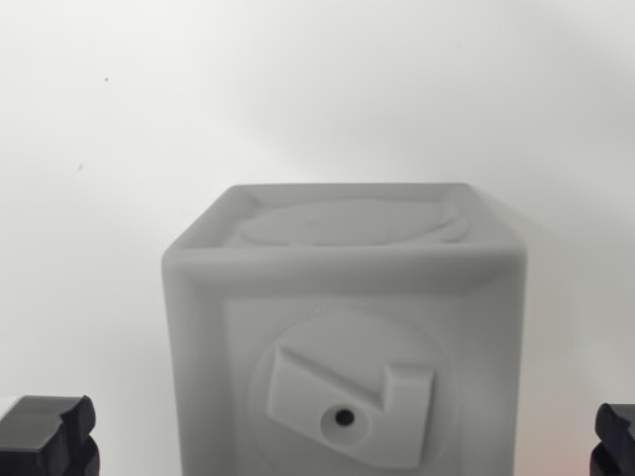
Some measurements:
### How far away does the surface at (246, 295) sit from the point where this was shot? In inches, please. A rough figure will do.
4

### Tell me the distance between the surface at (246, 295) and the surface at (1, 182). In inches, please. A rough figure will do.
3

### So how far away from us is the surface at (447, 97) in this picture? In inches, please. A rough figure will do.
5

